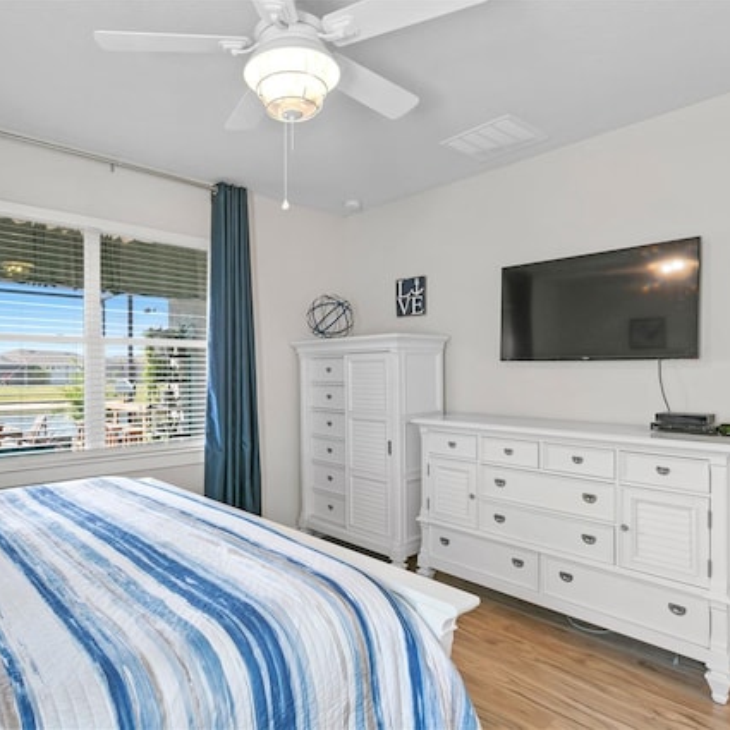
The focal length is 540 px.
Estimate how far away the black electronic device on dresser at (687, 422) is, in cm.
237.7
